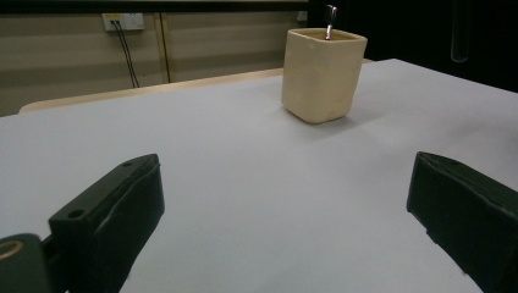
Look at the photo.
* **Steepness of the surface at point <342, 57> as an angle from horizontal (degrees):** 87 deg
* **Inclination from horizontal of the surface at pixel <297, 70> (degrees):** 90 deg
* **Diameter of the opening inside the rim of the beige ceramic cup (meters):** 0.08 metres
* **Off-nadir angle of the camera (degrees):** 57 deg
